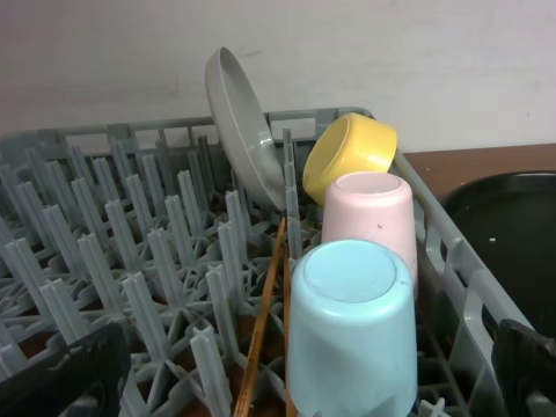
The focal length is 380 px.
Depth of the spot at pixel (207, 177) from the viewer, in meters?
0.518

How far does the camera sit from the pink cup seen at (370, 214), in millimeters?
226

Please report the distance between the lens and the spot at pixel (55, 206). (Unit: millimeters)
352

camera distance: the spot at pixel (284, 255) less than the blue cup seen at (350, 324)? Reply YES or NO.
NO

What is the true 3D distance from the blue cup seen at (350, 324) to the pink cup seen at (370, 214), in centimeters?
8.9

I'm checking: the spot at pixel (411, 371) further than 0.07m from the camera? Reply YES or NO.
YES

